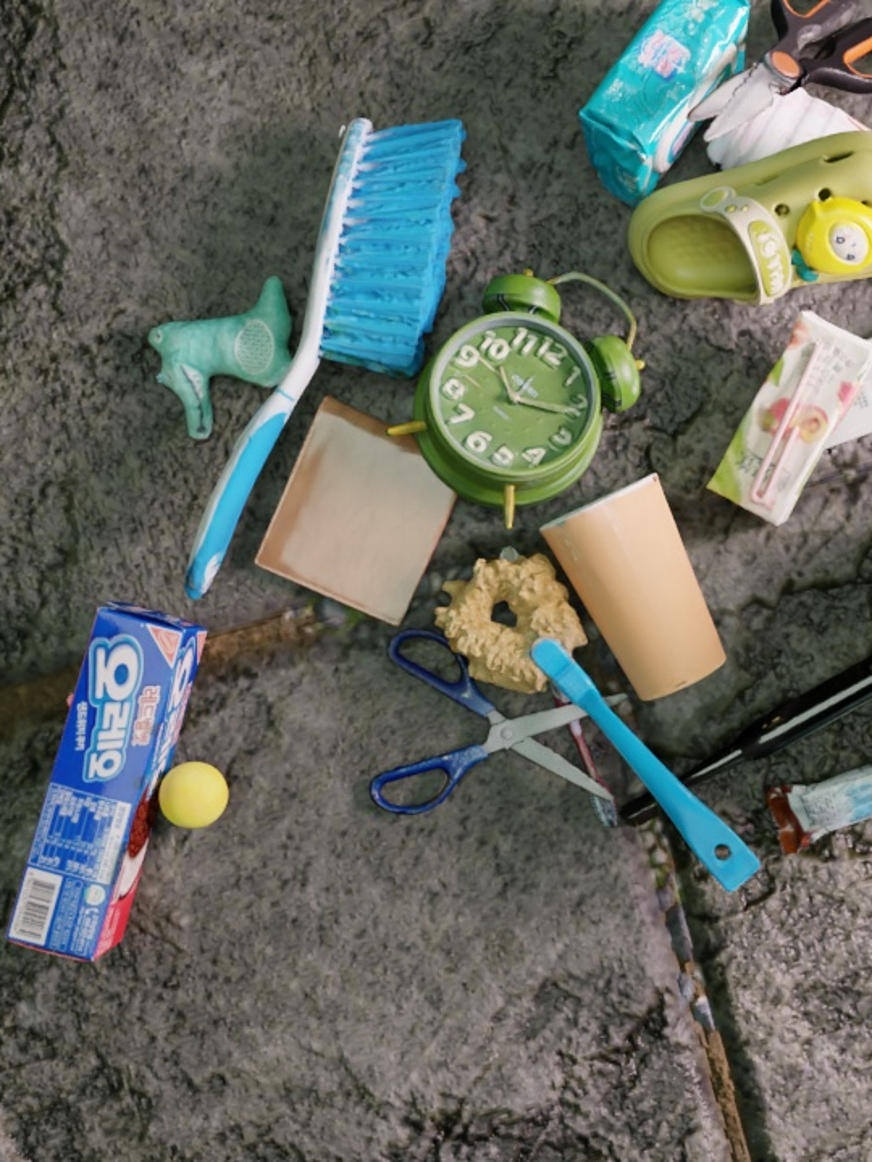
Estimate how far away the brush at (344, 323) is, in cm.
88.6
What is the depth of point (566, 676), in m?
0.846
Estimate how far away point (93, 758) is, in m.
0.861
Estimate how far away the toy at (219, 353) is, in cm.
91.2
